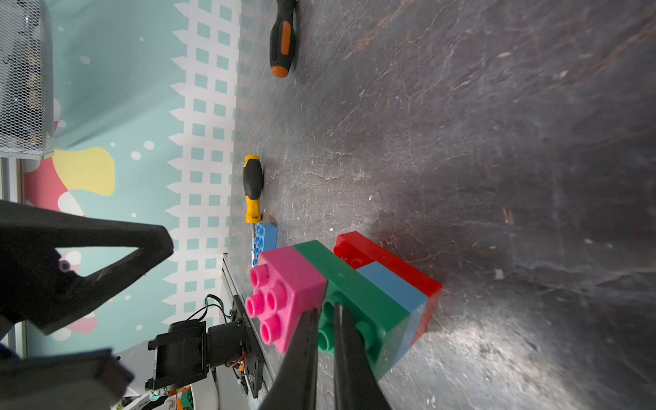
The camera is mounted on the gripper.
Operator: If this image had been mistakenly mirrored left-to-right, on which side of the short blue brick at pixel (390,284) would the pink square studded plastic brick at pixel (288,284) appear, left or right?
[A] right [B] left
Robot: A
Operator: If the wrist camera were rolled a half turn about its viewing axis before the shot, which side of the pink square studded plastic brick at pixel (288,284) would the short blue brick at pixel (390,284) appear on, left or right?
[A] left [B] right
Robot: A
